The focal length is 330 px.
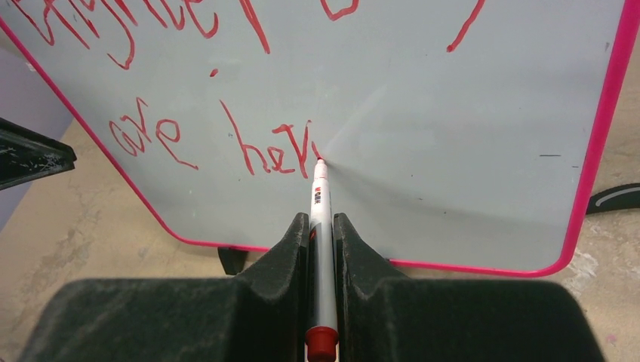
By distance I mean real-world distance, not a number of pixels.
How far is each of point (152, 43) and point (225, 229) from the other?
167 millimetres

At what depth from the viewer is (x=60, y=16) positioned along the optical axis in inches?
7.85

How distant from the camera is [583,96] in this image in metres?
0.137

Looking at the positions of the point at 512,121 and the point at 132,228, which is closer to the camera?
the point at 512,121

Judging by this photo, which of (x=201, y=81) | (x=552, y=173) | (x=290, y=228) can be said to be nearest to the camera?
(x=290, y=228)

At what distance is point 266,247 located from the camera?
11.79 inches

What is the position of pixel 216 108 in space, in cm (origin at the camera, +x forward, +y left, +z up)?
(20.9, 7.1, 4.9)

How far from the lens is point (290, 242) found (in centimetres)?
11.5

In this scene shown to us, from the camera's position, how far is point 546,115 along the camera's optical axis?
14.7 centimetres

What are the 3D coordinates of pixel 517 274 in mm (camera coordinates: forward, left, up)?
(221, -130, -60)

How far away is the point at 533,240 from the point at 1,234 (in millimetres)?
730

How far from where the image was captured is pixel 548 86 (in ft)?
0.455

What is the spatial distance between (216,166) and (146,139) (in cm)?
6.2

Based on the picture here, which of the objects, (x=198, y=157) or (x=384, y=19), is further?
(x=198, y=157)

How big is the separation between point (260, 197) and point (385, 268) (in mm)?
177

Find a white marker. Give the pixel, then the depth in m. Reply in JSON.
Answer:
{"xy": [318, 189], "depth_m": 0.170}

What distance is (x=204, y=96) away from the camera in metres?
0.206

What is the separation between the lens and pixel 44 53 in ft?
0.740
